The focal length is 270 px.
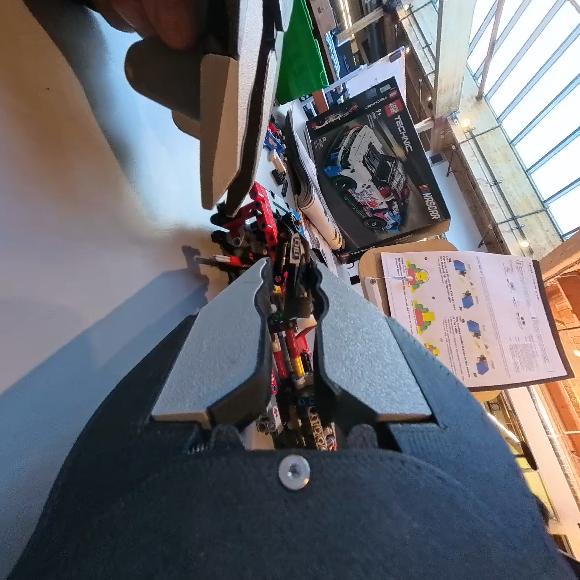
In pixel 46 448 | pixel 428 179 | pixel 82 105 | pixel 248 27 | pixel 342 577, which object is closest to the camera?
pixel 342 577

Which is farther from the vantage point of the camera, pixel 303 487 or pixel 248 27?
pixel 248 27

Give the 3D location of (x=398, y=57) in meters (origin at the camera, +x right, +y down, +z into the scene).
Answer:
(1.087, -2.328, 2.637)

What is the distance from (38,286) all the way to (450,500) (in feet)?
0.450

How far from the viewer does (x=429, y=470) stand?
0.050 metres

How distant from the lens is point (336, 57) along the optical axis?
2.884 m

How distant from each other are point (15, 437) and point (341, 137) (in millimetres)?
846

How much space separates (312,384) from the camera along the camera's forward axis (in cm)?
21.7

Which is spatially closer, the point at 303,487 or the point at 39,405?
the point at 303,487

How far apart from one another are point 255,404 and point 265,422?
0.434 ft

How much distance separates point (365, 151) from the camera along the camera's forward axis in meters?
0.704

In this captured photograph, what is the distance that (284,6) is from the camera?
0.497 ft

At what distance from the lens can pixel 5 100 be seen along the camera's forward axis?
106 millimetres

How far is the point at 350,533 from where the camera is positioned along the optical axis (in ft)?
0.139

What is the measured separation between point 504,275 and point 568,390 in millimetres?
6588

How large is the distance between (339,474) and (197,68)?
16.4 centimetres

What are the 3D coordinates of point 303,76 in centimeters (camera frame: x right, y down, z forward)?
(2.7, -40.4, 50.1)

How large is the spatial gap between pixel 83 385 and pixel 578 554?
8.001m

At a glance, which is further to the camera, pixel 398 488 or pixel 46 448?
pixel 46 448

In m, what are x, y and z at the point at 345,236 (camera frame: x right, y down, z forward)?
(0.142, -0.134, 0.668)

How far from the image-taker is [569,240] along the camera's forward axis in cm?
335.7

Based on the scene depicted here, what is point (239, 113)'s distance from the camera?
4.90 inches

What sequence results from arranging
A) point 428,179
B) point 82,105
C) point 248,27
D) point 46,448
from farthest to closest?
1. point 428,179
2. point 82,105
3. point 248,27
4. point 46,448
